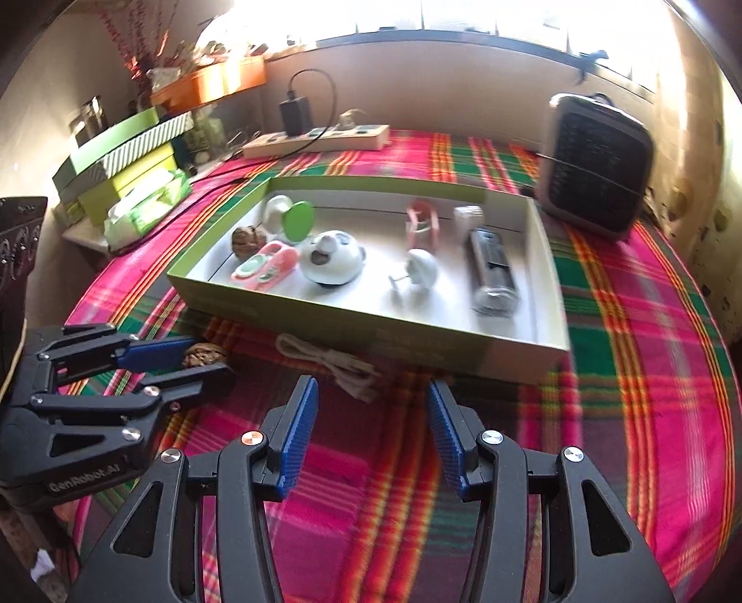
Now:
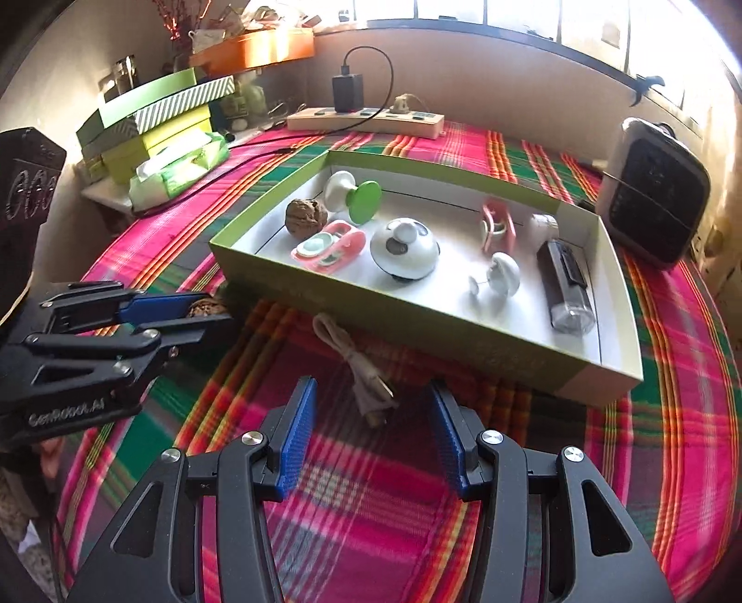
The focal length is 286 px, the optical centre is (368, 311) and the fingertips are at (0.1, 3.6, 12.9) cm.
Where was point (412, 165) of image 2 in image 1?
[343, 180]
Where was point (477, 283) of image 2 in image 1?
[394, 280]
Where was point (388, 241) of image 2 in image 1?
[313, 254]
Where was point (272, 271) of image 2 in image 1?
[220, 293]
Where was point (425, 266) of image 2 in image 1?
[349, 271]
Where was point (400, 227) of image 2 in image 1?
[322, 240]
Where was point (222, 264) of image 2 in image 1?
[180, 291]
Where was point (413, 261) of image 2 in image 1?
[337, 269]
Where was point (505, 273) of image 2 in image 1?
[419, 267]
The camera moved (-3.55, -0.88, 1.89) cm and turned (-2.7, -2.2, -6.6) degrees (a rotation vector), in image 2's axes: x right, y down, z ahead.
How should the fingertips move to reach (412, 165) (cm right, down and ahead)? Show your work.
In image 1: (343, 180)
Lens distortion: too large to triangulate
Estimated depth ≈ 20.5 cm
Right of the camera ≈ 3.5 cm
Down from the camera ≈ -11.6 cm
From the fingertips = (right, down, depth) - fingertips = (3.5, -11.6, 20.5) - (0.1, 3.6, 12.9) = (3.4, -15.2, 7.6) cm
Between the fingers? no
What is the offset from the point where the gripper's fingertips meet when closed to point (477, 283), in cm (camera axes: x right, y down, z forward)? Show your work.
In image 1: (394, 280)
Lens distortion: too large to triangulate
Estimated depth ≈ 15.3 cm
Right of the camera ≈ 6.2 cm
Down from the camera ≈ -1.6 cm
From the fingertips = (right, down, depth) - fingertips = (6.2, -1.6, 15.3) - (0.1, 3.6, 12.9) = (6.1, -5.2, 2.4) cm
Between the fingers? no
